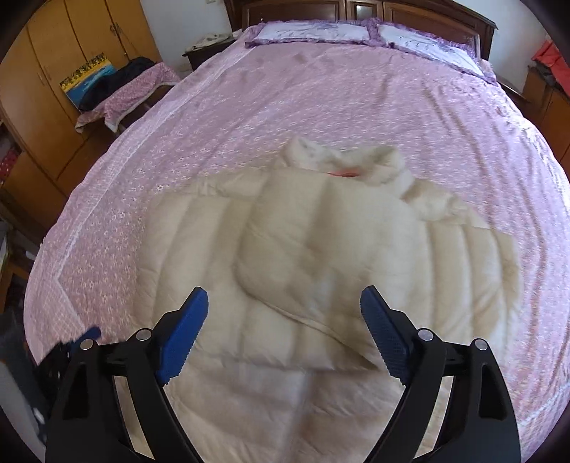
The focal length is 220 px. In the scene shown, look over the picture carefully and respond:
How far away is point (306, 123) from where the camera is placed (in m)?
0.38

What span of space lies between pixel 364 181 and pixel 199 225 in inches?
7.66

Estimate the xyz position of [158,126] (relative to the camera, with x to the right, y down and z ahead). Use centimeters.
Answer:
(-34.3, -29.4, 48.7)

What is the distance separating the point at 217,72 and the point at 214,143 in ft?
1.84

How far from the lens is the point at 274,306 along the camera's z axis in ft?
0.64

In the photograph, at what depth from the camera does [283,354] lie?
0.18 m

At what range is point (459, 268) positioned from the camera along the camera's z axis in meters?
0.17

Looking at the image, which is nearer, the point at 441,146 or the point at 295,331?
the point at 295,331

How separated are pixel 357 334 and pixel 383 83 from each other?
61.7 cm

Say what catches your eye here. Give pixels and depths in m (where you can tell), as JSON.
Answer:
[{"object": "dark wooden headboard", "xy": [445, 14]}, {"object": "jacket", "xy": [302, 267], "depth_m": 0.188}]

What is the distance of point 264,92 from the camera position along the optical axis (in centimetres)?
48.2

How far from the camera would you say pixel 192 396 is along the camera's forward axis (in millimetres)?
159

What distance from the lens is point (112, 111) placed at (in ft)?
2.79

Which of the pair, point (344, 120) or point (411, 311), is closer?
point (411, 311)

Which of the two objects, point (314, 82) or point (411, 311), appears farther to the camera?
point (314, 82)

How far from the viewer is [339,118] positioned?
0.37 m

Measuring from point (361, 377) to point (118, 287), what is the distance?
32.7 cm

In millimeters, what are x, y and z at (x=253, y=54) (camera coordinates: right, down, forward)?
(-136, -816, 757)
